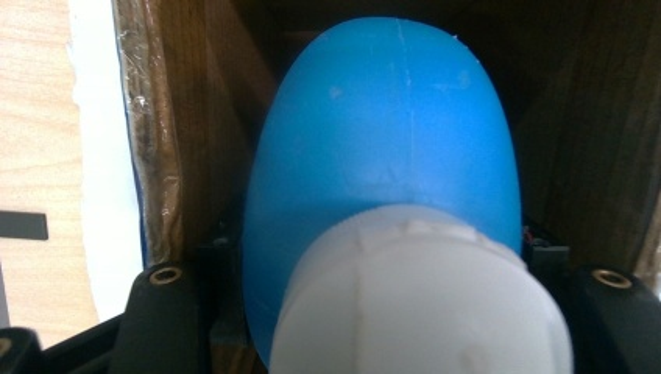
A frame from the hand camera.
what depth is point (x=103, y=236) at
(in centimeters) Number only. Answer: 24.2
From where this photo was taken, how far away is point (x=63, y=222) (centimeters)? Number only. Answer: 25.3
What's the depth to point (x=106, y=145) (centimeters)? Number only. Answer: 22.8
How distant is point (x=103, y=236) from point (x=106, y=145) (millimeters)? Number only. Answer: 66
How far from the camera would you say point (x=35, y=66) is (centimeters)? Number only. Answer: 22.9
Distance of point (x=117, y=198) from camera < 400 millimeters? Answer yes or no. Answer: yes
